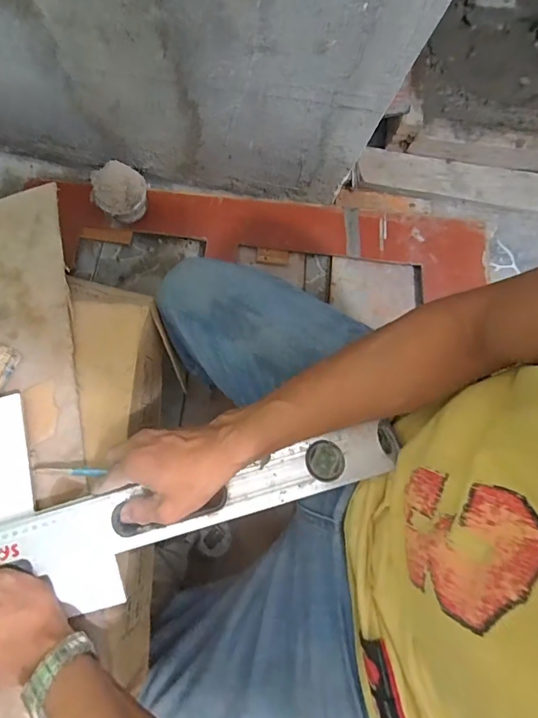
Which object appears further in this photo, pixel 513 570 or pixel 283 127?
pixel 283 127

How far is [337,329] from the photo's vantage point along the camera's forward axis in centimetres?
49.9

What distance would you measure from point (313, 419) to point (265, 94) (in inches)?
16.79

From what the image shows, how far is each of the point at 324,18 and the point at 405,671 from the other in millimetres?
604

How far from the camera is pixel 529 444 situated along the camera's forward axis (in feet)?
1.019

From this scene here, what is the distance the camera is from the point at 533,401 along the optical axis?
1.031 feet

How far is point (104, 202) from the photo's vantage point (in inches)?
25.23

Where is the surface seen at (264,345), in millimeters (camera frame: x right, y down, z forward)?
(-11, -27, 500)

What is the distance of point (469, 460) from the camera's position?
14.08 inches

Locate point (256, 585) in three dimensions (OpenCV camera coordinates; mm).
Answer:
(-26, 238, 539)

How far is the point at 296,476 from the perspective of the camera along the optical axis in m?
0.444

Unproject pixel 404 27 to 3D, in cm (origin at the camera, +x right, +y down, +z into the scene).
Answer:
(14.1, -35.1, 39.2)

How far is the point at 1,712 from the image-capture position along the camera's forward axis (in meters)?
0.427

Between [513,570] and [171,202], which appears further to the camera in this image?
[171,202]

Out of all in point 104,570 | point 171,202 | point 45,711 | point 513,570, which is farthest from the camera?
point 171,202

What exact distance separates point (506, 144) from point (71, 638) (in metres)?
0.949

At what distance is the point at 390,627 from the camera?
0.421 m

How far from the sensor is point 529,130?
780mm

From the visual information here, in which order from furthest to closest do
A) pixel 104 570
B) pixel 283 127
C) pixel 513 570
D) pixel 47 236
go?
pixel 283 127, pixel 47 236, pixel 104 570, pixel 513 570

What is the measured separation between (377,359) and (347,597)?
23.0 cm

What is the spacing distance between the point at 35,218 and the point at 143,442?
1.122ft

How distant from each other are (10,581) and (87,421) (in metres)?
0.151
